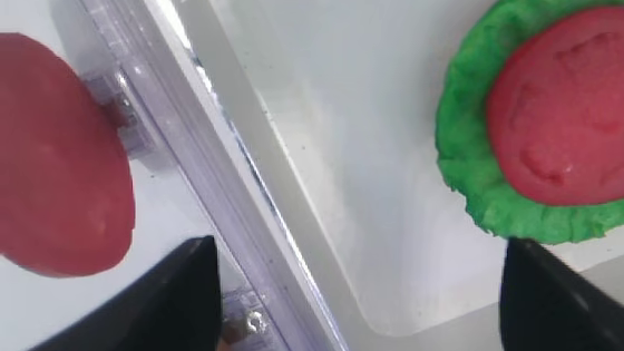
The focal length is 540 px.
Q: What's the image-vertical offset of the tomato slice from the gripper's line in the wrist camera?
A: 7 mm up.
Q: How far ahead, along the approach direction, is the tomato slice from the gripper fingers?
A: Estimated 87 mm.
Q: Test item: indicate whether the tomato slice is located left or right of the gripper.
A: The answer is right.
